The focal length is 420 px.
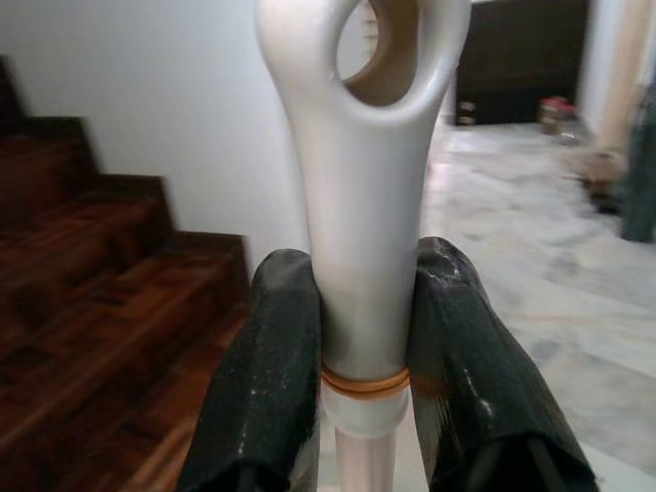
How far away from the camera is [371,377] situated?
0.088 metres

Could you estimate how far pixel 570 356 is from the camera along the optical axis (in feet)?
3.377

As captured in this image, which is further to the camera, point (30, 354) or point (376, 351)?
point (30, 354)

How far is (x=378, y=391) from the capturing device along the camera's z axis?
9.0 centimetres

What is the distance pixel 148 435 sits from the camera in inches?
32.09

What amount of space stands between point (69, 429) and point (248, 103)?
2.359 ft

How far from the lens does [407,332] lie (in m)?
0.088

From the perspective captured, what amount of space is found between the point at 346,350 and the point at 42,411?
0.900 m

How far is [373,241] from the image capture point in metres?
0.072

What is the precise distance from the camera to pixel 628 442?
835mm

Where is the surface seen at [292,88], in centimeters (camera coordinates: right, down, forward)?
(-0.6, -2.4, 6.2)

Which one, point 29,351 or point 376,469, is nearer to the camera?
point 376,469

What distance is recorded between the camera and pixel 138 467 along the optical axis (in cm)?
77.3

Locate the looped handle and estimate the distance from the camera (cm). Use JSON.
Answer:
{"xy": [361, 195], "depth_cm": 6.7}

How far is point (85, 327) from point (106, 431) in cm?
21.2

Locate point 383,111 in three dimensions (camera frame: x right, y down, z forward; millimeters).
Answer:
(8, -20, 60)

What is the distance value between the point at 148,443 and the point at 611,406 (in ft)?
3.181

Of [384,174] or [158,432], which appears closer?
[384,174]
